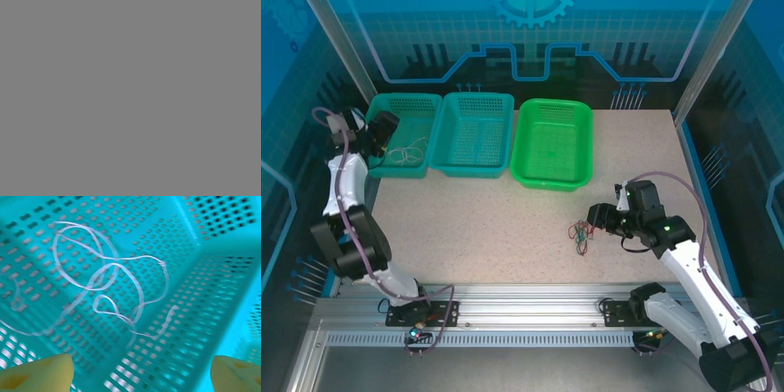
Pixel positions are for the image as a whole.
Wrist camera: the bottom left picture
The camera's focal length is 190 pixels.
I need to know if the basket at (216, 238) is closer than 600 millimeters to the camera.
yep
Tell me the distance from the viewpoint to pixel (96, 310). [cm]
Roughly 22.2 centimeters.
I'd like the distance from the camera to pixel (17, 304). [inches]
Pixel (17, 304) sits about 7.0 inches away.
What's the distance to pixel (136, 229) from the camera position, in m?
It's 0.253 meters away.
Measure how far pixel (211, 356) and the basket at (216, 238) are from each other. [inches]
8.1 inches or so.
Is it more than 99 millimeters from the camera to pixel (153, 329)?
yep
